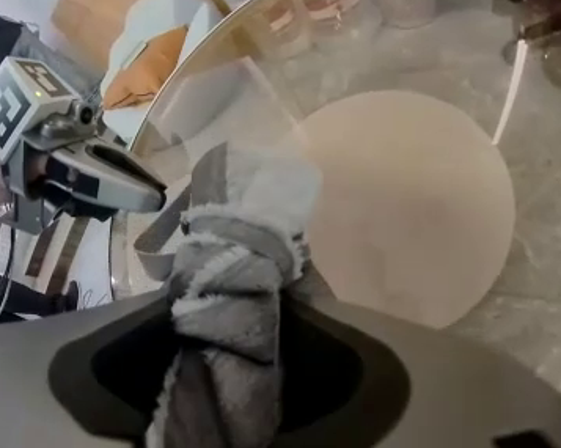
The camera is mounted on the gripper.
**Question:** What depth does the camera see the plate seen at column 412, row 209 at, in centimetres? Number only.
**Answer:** 37.6

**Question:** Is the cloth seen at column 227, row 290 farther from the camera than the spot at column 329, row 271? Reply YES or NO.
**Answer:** NO.

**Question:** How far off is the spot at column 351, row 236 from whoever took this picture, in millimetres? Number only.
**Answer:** 411

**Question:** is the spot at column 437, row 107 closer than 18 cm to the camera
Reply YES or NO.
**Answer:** NO.

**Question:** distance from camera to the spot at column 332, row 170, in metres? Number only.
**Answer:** 0.458

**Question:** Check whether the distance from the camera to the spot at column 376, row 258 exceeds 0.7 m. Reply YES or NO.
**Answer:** NO.

